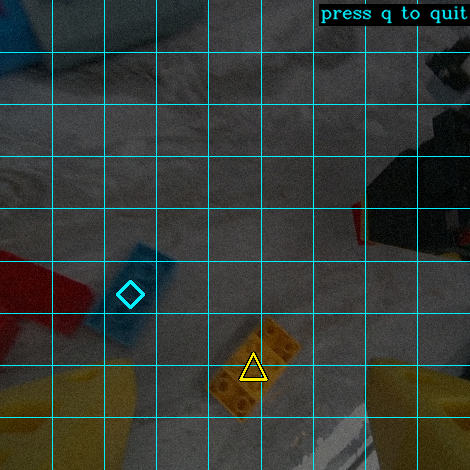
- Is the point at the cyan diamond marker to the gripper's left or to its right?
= left
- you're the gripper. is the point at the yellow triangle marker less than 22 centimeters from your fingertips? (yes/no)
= yes
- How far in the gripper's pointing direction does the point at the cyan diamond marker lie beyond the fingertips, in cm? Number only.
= 14.0
